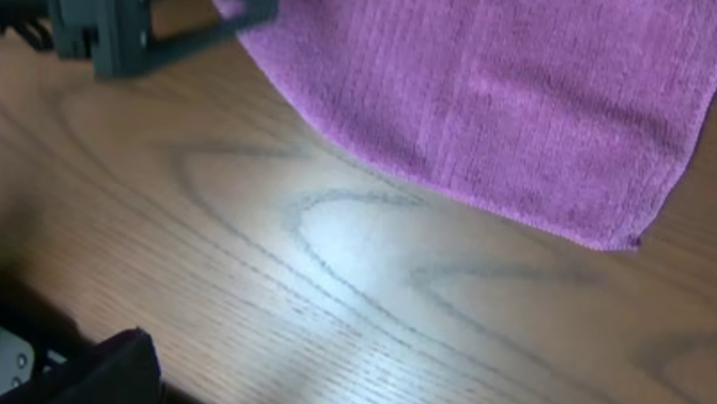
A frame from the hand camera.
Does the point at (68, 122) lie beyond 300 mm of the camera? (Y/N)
Y
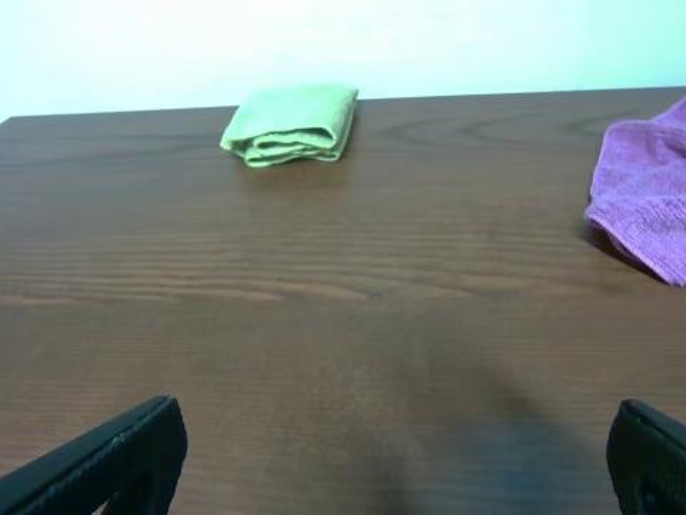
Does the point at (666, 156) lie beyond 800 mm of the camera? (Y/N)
N
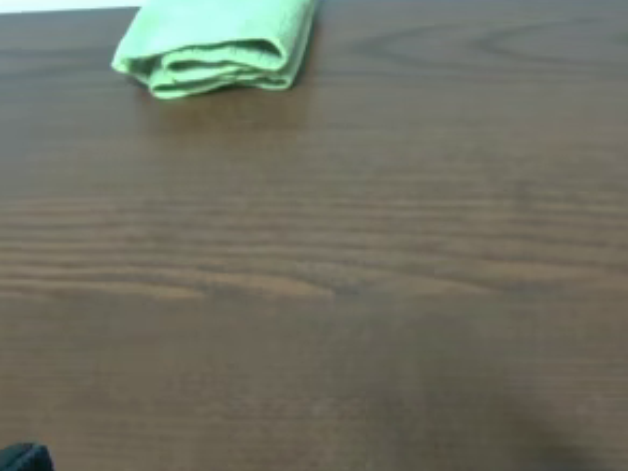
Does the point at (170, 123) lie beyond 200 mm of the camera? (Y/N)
Y
